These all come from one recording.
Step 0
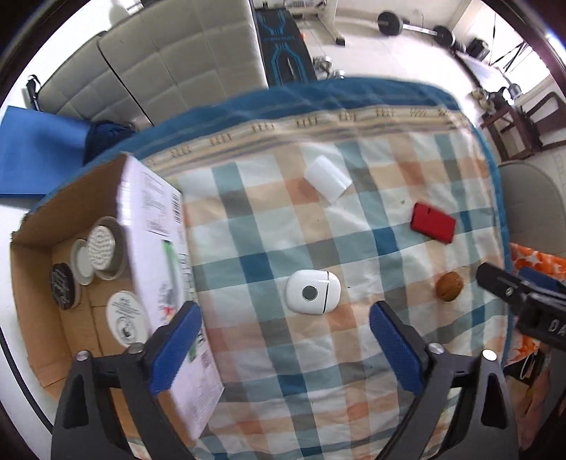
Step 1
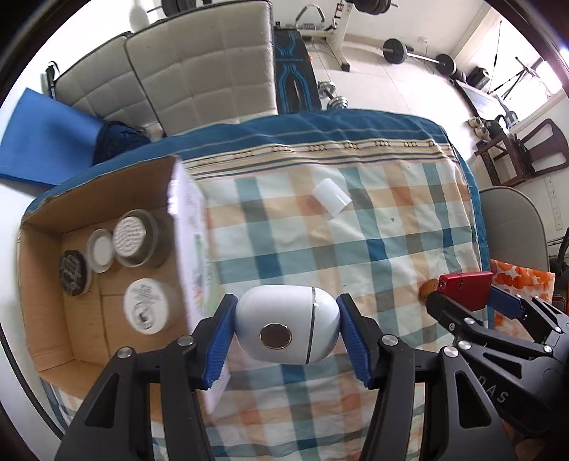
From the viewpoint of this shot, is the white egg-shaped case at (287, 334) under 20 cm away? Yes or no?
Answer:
yes
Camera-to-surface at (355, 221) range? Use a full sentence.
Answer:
In this image, the depth of the surface at (355, 221) is roughly 28.0 cm.
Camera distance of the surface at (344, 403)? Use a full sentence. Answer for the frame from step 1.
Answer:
The estimated depth of the surface at (344, 403) from the camera is 23.7 cm.
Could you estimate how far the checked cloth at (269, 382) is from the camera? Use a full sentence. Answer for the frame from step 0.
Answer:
Relative to the camera, the checked cloth at (269, 382) sits at a depth of 21.3 cm.
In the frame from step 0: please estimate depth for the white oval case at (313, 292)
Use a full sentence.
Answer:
Measured from the camera, the white oval case at (313, 292) is 21.0 cm away.
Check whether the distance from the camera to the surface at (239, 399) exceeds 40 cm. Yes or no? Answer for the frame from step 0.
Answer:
no
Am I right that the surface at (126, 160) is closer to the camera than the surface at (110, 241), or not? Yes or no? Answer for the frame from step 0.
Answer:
yes
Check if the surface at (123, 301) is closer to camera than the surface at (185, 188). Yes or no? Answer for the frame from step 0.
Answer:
yes
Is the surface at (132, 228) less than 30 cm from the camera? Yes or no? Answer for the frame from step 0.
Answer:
yes
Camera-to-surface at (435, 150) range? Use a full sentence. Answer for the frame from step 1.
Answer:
The distance between the lens and the surface at (435, 150) is 27.5 cm.
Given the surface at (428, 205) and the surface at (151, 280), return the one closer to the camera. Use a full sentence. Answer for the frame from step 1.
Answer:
Between the surface at (151, 280) and the surface at (428, 205), the nearer to the camera turns out to be the surface at (151, 280).
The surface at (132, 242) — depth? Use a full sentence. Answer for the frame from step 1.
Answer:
Seen from the camera, the surface at (132, 242) lies at a depth of 20.0 cm.
